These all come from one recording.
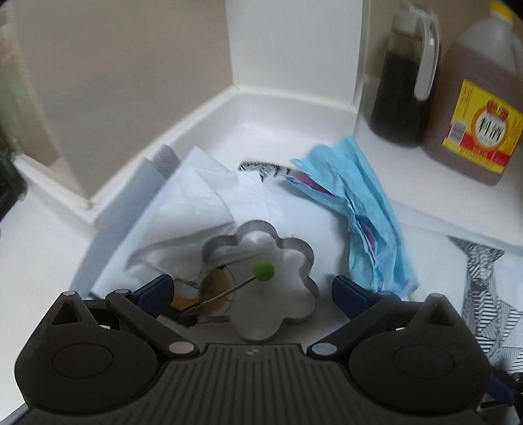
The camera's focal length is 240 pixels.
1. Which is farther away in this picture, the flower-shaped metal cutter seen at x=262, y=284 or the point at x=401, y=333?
the flower-shaped metal cutter seen at x=262, y=284
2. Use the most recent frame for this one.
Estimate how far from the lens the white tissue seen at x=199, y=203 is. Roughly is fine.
165 mm
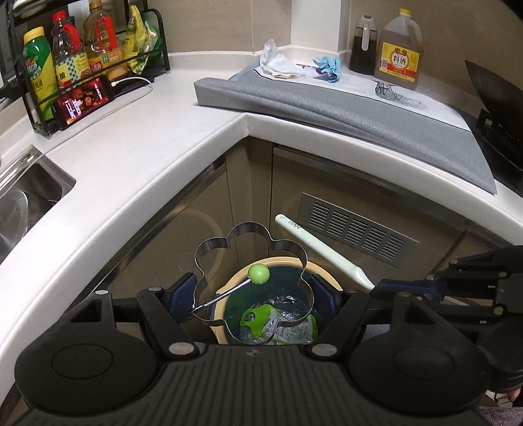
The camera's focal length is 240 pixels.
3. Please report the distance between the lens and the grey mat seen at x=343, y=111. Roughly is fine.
286 mm
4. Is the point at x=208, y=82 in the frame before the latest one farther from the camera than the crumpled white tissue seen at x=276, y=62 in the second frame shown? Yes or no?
no
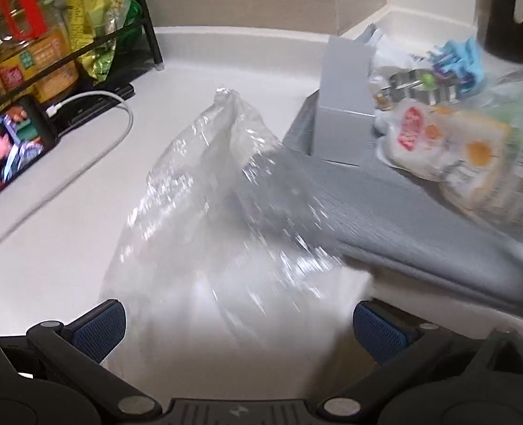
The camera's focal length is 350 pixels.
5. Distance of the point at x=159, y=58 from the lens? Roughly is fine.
491 mm
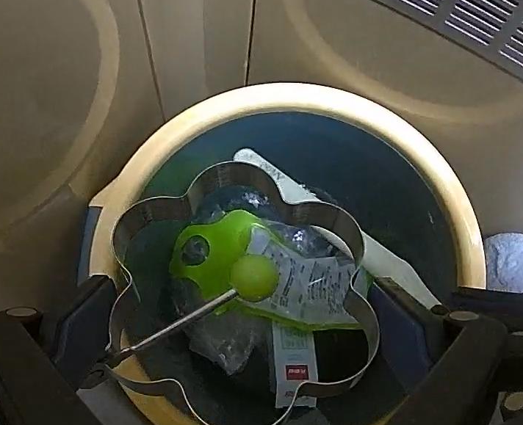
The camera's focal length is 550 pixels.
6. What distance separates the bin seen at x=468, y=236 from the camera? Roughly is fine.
402 mm
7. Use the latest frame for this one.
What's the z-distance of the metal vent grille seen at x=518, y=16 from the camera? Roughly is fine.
270 mm
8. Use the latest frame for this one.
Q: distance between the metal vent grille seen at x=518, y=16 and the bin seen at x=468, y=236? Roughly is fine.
185 mm
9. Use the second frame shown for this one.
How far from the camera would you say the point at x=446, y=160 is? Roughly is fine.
248 mm
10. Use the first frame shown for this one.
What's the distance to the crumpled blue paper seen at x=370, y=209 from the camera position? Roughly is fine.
153 mm
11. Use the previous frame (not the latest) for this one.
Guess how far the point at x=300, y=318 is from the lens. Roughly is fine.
198 mm
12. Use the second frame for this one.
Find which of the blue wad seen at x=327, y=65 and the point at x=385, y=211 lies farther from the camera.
the blue wad seen at x=327, y=65
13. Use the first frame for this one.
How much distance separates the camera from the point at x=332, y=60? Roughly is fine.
204 mm
